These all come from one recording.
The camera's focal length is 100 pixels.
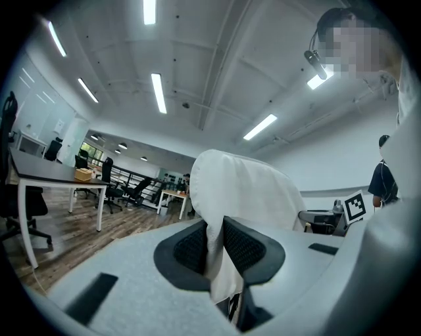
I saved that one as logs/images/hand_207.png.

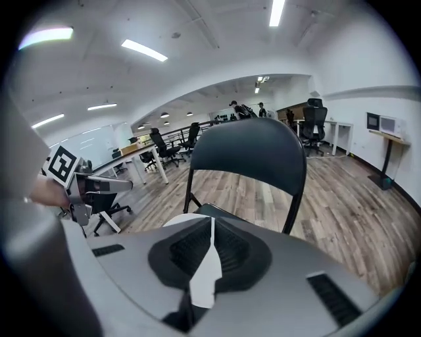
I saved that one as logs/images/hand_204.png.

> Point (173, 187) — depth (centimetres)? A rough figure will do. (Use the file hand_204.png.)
approximately 136 centimetres
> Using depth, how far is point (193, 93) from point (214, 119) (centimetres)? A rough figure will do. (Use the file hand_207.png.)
approximately 87 centimetres
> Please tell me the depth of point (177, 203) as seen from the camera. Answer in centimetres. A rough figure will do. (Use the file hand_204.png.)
approximately 105 centimetres
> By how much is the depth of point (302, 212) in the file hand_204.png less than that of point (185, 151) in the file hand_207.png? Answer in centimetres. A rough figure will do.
205 centimetres
